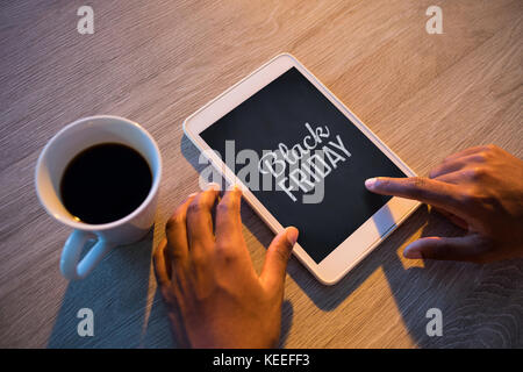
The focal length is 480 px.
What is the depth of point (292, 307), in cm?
39.6
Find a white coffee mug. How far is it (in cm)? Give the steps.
Pixel: (52, 188)
Endpoints: (84, 277), (102, 115)
Size in pixels = √((102 - 84)² + (277 - 115)²) = 163 px
Physical size ≈ 11.9 cm
Depth = focal length · physical size / size in pixels = 480 · 11.9 / 163 = 35.0 cm
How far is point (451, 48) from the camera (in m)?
0.469
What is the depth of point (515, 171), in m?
0.423
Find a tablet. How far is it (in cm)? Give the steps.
Pixel: (302, 163)
Endpoints: (230, 88), (377, 244)
Size in pixels = √((377 - 230)² + (244 - 88)²) = 214 px
Physical size ≈ 18.7 cm
Depth = focal length · physical size / size in pixels = 480 · 18.7 / 214 = 41.9 cm
